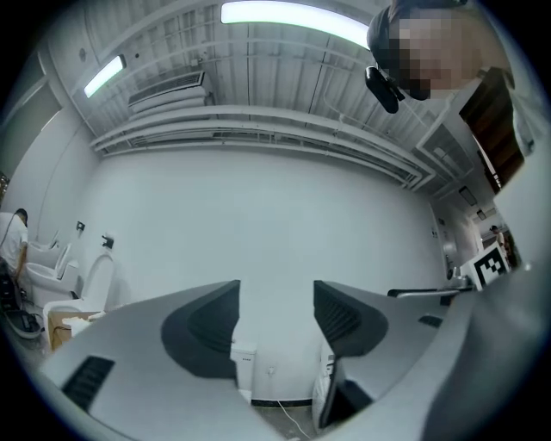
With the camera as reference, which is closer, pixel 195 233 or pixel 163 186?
pixel 195 233

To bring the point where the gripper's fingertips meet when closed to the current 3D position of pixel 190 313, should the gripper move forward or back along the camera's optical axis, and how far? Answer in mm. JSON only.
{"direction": "back", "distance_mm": 59}

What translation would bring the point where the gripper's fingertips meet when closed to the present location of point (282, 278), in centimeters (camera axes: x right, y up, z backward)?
(3.7, -39.1, -82.3)

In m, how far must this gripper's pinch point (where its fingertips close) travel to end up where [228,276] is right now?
0.944

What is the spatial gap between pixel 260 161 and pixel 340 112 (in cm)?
110.2

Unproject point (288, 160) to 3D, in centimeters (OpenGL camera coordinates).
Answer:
(13.9, 68.9, -143.1)

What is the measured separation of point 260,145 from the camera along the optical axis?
134.0cm

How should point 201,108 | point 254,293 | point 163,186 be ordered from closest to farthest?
1. point 254,293
2. point 201,108
3. point 163,186

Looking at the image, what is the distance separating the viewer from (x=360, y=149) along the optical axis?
1.255 metres

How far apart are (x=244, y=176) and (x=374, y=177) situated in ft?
5.572

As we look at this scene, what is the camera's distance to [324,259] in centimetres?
102.0

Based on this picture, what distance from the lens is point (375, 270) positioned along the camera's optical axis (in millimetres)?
1015

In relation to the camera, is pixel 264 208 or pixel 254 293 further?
pixel 264 208

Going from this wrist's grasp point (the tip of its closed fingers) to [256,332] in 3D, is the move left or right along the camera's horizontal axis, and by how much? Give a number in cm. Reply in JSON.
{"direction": "left", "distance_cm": 15.6}

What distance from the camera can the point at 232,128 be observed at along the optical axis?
50.31 inches

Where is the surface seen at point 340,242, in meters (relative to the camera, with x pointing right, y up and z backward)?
(0.572, -0.203, -1.095)

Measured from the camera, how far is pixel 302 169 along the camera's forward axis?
139.7 centimetres

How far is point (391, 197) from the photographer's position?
1.419 meters

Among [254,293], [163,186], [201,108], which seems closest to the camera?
[254,293]

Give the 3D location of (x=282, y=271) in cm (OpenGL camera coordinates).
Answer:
(4.5, -39.7, -95.3)

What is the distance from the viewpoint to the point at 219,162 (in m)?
1.327

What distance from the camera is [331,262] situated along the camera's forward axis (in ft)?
3.333

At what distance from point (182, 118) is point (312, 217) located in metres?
1.888

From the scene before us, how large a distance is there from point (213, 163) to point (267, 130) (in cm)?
69.4

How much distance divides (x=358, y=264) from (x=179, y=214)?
5.561ft

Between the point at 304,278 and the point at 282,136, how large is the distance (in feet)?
4.804

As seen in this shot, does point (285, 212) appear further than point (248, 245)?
Yes
